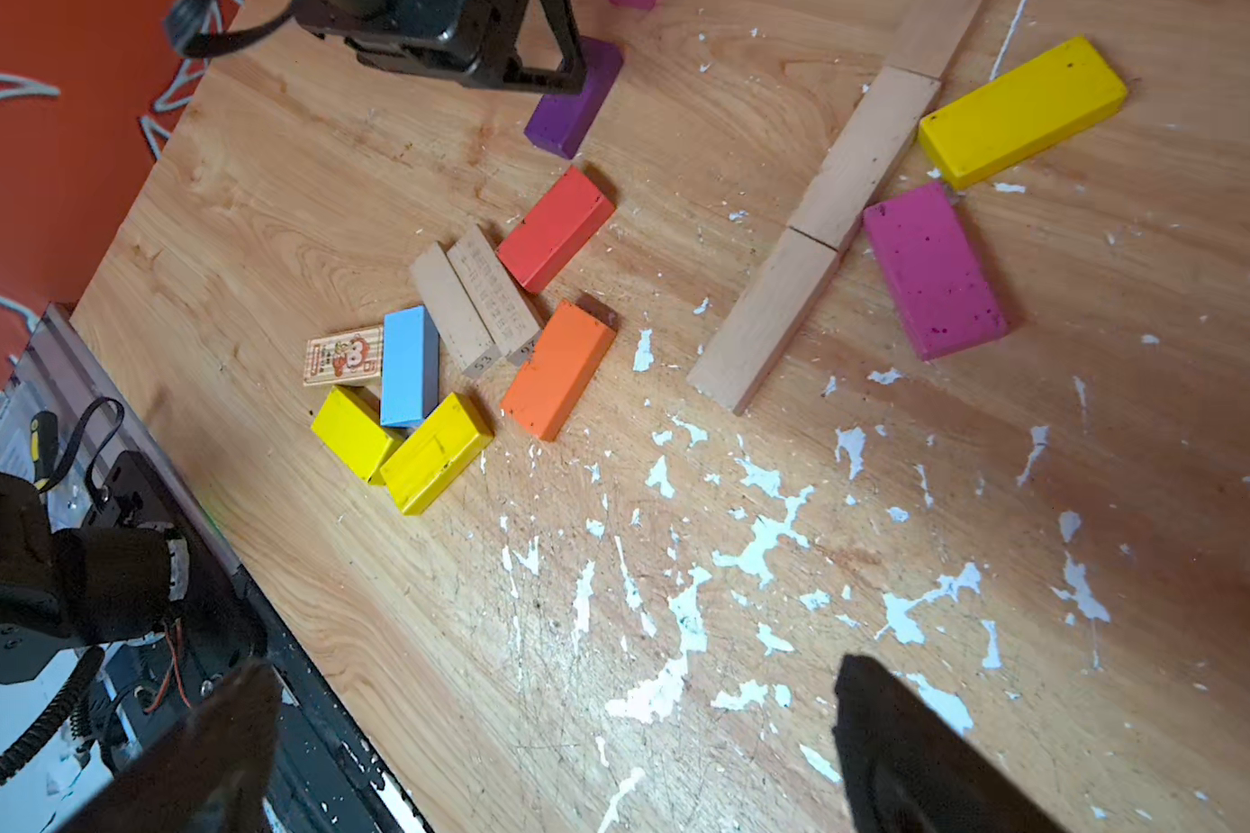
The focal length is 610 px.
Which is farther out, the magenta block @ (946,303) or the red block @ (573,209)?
the red block
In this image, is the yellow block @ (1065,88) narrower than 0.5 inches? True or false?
false
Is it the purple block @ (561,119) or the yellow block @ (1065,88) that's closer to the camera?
the yellow block
